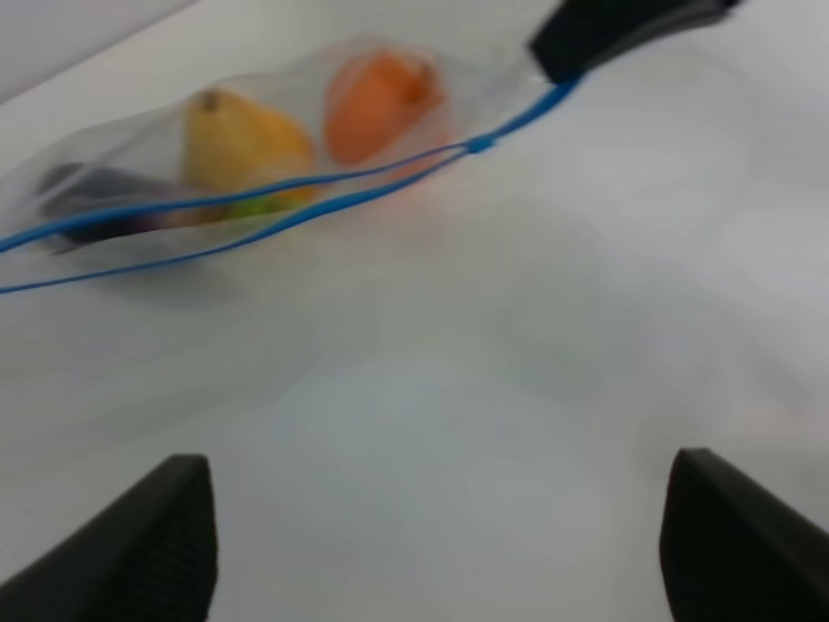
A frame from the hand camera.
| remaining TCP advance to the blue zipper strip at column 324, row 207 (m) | 0.347 |
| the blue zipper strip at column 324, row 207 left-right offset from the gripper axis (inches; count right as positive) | -2.3 |
